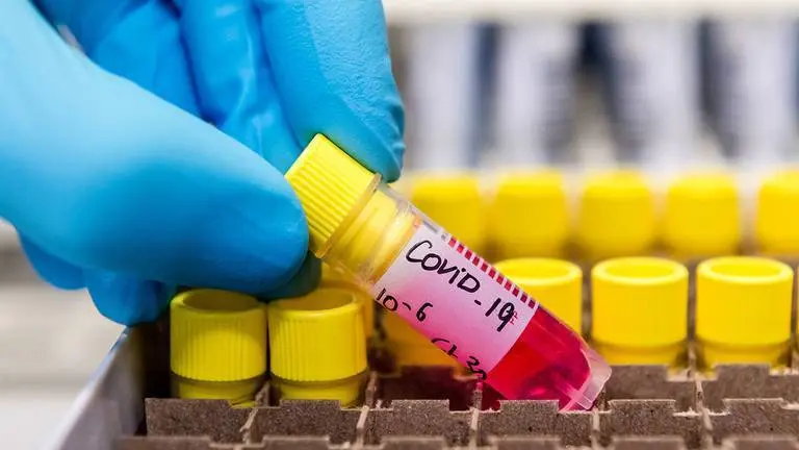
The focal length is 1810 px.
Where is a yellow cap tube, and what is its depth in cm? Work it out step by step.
Position in the image: (318, 346)
Edges: (314, 291), (321, 399)
Span in the image = √((321 - 314)² + (399 - 291)²) = 108 px
Physical span ≈ 1.4 cm
Distance from the camera = focal length × physical span / span in the image = 1810 × 1.4 / 108 = 23.5 cm
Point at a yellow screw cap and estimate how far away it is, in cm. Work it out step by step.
Position in the image: (329, 189)
Edges: (323, 255), (329, 141)
Span in the image = √((329 - 323)² + (255 - 141)²) = 114 px
Physical span ≈ 1.4 cm
Distance from the camera = focal length × physical span / span in the image = 1810 × 1.4 / 114 = 22.2 cm
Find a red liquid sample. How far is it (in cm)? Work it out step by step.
Position in the image: (549, 366)
Edges: (499, 360), (609, 374)
Span in the image = √((609 - 499)² + (374 - 360)²) = 111 px
Physical span ≈ 1.4 cm
Distance from the camera = focal length × physical span / span in the image = 1810 × 1.4 / 111 = 22.8 cm
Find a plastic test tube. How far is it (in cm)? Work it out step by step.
Position in the image: (439, 284)
Edges: (292, 166), (592, 403)
Span in the image = √((592 - 292)² + (403 - 166)²) = 382 px
Physical span ≈ 4.7 cm
Distance from the camera = focal length × physical span / span in the image = 1810 × 4.7 / 382 = 22.3 cm
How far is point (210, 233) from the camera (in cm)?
21.4
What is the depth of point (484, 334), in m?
0.222
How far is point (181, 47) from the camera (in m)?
0.243
